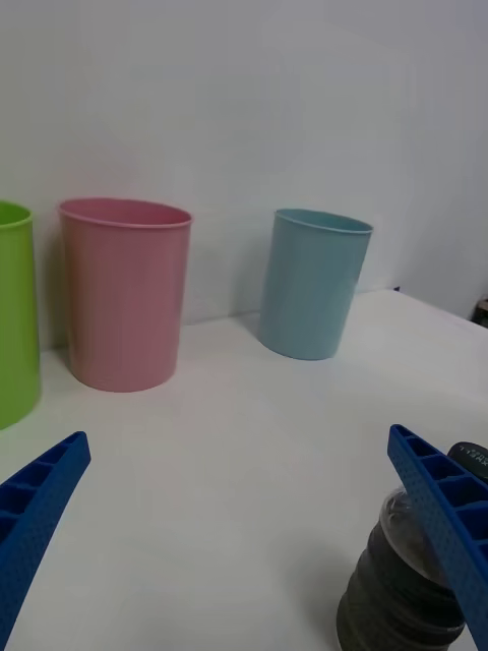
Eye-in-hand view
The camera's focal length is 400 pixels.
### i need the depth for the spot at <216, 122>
602 millimeters

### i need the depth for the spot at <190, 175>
615 millimeters

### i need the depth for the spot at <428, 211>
1033 millimeters

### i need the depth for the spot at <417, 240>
1063 millimeters

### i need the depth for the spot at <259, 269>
783 millimeters

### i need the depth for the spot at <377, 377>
653 millimeters

